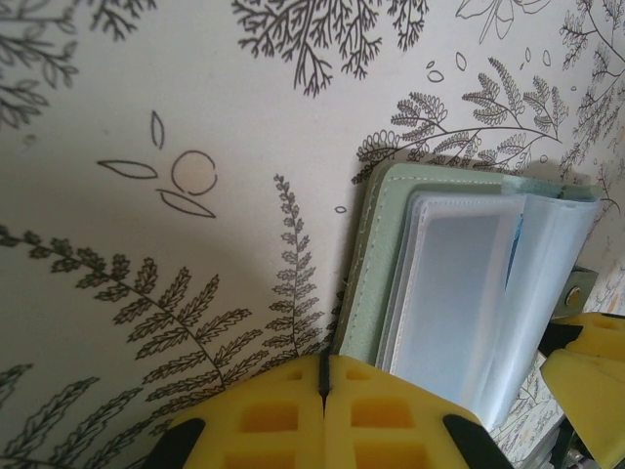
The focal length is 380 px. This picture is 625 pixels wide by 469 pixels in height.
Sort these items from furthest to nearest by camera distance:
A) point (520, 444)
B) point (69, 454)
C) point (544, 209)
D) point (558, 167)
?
point (520, 444) → point (558, 167) → point (544, 209) → point (69, 454)

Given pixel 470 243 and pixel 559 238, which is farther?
pixel 559 238

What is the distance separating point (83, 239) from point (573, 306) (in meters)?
0.20

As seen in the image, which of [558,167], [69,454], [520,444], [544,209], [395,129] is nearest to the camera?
[69,454]

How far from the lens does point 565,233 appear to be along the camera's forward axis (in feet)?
0.45

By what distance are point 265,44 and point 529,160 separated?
11.2 cm

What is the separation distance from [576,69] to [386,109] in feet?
0.33

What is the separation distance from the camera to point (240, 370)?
79 mm

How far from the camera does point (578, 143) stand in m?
0.16

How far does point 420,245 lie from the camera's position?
0.09 metres

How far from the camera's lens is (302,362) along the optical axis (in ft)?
0.28

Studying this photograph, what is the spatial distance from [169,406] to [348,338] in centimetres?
4.2

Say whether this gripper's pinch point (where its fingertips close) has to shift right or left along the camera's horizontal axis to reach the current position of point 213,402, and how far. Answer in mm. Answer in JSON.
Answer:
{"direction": "left", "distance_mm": 20}

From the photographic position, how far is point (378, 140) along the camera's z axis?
8.3cm

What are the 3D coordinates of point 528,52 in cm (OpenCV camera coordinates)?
(6.3, -5.4, 11.2)

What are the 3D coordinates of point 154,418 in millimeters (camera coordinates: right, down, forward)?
(-30, 34, 69)

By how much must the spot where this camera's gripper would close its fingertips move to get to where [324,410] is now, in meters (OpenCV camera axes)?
(0.000, -0.004, -0.029)

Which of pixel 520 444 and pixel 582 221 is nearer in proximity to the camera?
pixel 582 221

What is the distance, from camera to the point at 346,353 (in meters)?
0.09

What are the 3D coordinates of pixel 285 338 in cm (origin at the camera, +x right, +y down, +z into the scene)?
(-0.7, 2.3, 8.4)

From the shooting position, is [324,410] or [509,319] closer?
[324,410]

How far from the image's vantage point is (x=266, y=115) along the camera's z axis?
65mm

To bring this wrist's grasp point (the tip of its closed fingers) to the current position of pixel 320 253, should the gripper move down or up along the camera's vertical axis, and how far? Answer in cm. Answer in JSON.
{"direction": "up", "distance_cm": 3.0}

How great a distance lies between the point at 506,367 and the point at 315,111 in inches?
5.24

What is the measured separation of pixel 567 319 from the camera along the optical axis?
185mm

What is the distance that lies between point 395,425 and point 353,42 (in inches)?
2.85

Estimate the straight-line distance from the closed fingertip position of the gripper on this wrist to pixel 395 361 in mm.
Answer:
19
